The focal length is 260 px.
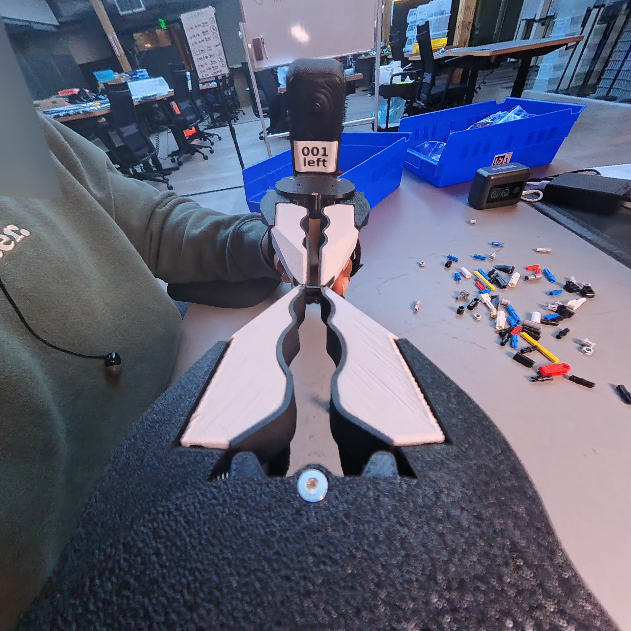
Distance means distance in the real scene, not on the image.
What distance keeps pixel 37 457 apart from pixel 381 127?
2.79 m

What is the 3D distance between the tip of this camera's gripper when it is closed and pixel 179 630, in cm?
13.1

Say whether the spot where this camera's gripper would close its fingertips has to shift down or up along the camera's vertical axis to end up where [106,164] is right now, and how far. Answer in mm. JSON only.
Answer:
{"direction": "up", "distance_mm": 176}

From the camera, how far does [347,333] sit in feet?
0.33

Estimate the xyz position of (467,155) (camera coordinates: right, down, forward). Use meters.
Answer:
(0.303, -0.319, 0.529)

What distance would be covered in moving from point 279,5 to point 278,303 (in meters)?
2.59

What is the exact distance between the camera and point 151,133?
4459 mm

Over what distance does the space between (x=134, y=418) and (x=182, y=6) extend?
23.907ft

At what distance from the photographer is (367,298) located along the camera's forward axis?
1.149 feet

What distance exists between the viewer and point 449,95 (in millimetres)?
2795

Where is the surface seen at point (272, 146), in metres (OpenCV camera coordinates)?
(-0.615, -2.430, 3.798)

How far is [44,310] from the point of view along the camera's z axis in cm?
19.3

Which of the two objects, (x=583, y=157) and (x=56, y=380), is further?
(x=583, y=157)

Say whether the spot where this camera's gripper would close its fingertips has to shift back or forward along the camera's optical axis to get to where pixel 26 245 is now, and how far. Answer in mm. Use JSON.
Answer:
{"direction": "forward", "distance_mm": 48}

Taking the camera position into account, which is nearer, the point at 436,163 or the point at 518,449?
the point at 518,449

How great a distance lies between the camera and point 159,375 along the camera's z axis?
0.27 meters

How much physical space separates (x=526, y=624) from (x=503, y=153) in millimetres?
725

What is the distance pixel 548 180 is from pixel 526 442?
0.53m

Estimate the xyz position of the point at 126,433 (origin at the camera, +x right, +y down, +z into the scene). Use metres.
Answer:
(-0.158, 0.098, 0.220)

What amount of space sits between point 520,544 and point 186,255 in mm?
414

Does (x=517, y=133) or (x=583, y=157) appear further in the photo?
(x=583, y=157)

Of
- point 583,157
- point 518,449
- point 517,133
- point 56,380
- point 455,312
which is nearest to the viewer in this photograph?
point 56,380

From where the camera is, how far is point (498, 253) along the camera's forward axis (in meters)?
0.38

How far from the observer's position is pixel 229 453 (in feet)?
0.20

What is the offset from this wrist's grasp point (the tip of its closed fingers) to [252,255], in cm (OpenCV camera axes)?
(-8.2, -6.4, 19.2)

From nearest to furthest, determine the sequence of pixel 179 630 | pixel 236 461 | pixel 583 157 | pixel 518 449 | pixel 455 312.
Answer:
pixel 179 630
pixel 236 461
pixel 518 449
pixel 455 312
pixel 583 157

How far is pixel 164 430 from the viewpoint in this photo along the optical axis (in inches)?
2.59
